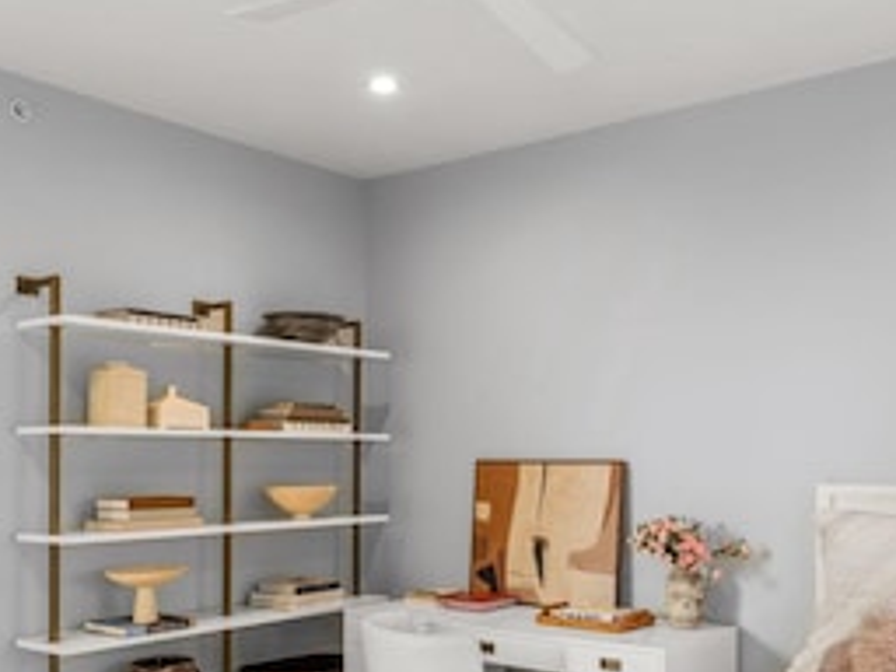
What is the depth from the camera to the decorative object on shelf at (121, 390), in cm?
361.3
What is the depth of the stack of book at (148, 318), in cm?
374.1
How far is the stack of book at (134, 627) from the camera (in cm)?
371.3
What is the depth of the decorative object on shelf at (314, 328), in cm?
421.3
